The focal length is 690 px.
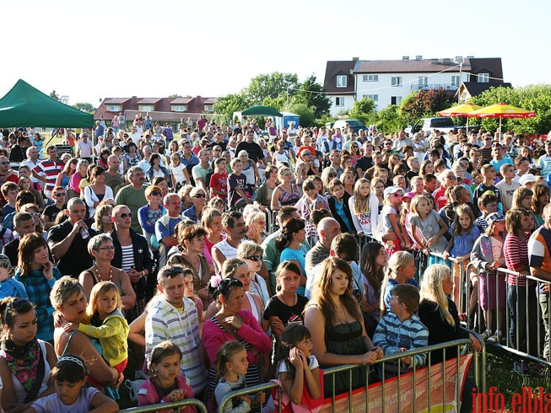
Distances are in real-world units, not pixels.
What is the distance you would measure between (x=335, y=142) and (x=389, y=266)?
17.6 meters

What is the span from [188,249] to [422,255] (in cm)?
332

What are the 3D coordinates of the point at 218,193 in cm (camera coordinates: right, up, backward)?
(-99, 23, -1213)

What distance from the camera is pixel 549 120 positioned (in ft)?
125

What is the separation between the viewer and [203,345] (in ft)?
16.4

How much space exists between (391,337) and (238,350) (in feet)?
4.43

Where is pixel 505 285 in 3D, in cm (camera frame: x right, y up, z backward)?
(240, -82, -720)

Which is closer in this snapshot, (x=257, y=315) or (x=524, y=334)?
(x=257, y=315)

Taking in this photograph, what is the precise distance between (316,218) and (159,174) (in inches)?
247

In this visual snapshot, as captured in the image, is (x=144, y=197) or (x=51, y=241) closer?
(x=51, y=241)

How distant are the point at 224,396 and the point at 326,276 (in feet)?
4.16

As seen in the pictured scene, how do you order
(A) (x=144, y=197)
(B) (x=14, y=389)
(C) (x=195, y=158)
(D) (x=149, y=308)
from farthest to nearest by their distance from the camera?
1. (C) (x=195, y=158)
2. (A) (x=144, y=197)
3. (D) (x=149, y=308)
4. (B) (x=14, y=389)

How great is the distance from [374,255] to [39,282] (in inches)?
118

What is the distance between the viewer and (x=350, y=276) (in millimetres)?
5169

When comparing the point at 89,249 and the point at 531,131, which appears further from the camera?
the point at 531,131

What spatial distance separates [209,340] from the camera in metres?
4.91

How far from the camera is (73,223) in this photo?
7397 mm

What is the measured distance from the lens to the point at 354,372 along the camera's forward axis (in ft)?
16.1

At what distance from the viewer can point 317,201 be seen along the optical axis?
9.67 m

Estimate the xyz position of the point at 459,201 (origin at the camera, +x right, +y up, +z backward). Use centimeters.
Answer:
(235, 6, -884)

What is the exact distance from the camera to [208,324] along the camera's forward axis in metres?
4.97

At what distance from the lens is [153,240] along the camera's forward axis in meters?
8.57

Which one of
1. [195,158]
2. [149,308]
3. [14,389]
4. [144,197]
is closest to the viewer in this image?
[14,389]
